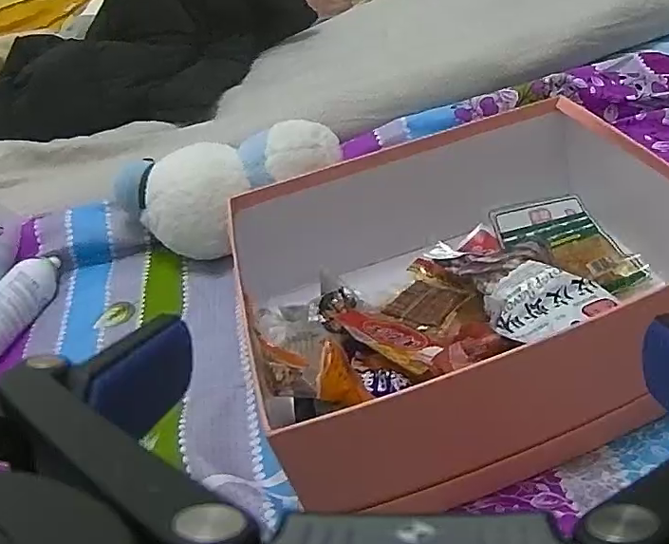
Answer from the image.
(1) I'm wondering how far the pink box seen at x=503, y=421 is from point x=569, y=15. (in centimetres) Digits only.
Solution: 75.1
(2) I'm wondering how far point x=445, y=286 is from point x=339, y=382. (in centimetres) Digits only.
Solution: 17.9
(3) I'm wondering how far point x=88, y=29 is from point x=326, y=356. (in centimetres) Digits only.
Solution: 95.3
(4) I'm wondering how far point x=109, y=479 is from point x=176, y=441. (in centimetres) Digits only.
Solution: 50.8
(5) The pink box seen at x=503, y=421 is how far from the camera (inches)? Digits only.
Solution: 16.0
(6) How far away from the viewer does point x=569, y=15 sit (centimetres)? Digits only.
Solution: 94.4
